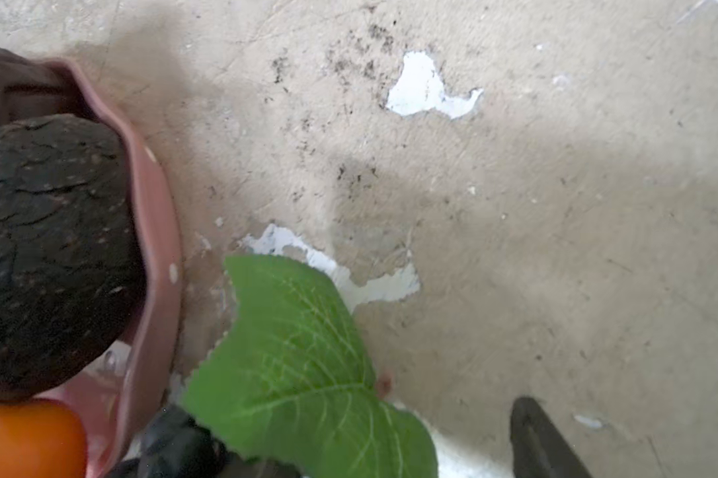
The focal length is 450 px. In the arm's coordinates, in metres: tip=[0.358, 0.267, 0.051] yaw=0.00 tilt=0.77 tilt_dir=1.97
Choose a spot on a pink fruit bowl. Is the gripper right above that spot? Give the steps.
Pink fruit bowl: at (142, 368)
Spot straight below the gripper: (445, 390)
Error right in the picture ≈ -0.095 m
Error up in the picture ≈ 0.003 m
Picture right, in the arm's axes = (cos(yaw), sin(yaw)) = (cos(0.00), sin(0.00)) = (1.000, 0.000)
Picture up, in the arm's axes = (-sin(yaw), cos(yaw)) = (0.000, 1.000)
Move = error right × picture right + error up × picture up = -0.095 × (1.000, 0.000) + 0.003 × (0.000, 1.000) = (-0.095, 0.003) m
Goal = tip + move = (0.358, 0.267) + (-0.095, 0.003) = (0.263, 0.270) m
Distance to move = √((-0.095)² + 0.003²) = 0.095 m
Lined up (within 0.02 m)? 0.095 ≥ 0.02, so no
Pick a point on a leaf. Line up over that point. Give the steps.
Leaf: at (283, 396)
Spot straight below the gripper: (445, 390)
Error right in the picture ≈ -0.018 m
Error up in the picture ≈ 0.008 m
Picture right, in the arm's axes = (cos(yaw), sin(yaw)) = (cos(0.00), sin(0.00)) = (1.000, 0.000)
Picture up, in the arm's axes = (-sin(yaw), cos(yaw)) = (0.000, 1.000)
Move = error right × picture right + error up × picture up = -0.018 × (1.000, 0.000) + 0.008 × (0.000, 1.000) = (-0.018, 0.008) m
Goal = tip + move = (0.358, 0.267) + (-0.018, 0.008) = (0.340, 0.275) m
Distance to move = √((-0.018)² + 0.008²) = 0.01970 m
Lined up to begin with (within 0.02 m)? 0.01970 < 0.02, so yes
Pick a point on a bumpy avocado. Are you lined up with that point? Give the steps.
Bumpy avocado: at (23, 278)
Spot straight below the gripper: (445, 390)
Error right in the picture ≈ -0.101 m
Error up in the picture ≈ 0.029 m
Picture right, in the arm's axes = (cos(yaw), sin(yaw)) = (cos(0.00), sin(0.00)) = (1.000, 0.000)
Picture up, in the arm's axes = (-sin(yaw), cos(yaw)) = (0.000, 1.000)
Move = error right × picture right + error up × picture up = -0.101 × (1.000, 0.000) + 0.029 × (0.000, 1.000) = (-0.101, 0.029) m
Goal = tip + move = (0.358, 0.267) + (-0.101, 0.029) = (0.257, 0.296) m
Distance to move = √((-0.101)² + 0.029²) = 0.105 m
Lined up (within 0.02 m)? 0.105 ≥ 0.02, so no
